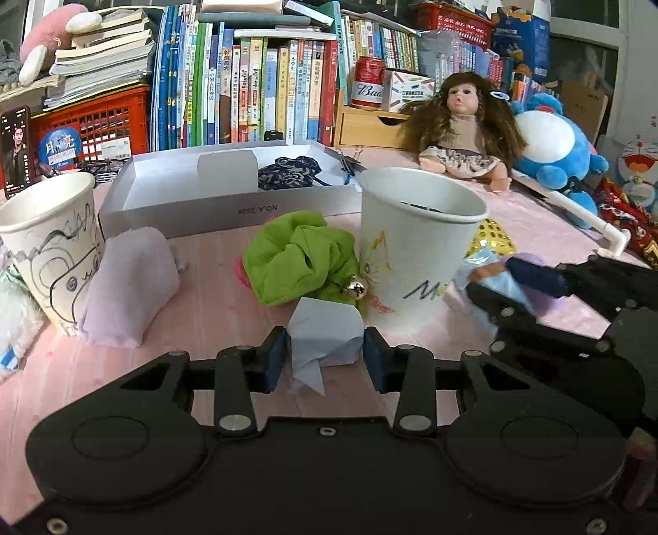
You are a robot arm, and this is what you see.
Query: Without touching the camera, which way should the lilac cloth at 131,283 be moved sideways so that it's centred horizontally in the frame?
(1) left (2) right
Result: 2
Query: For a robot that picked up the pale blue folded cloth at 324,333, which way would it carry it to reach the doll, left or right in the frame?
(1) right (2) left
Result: 1
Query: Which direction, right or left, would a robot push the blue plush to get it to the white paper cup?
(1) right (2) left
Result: 2
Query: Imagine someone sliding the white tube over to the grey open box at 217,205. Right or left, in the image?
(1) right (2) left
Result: 2
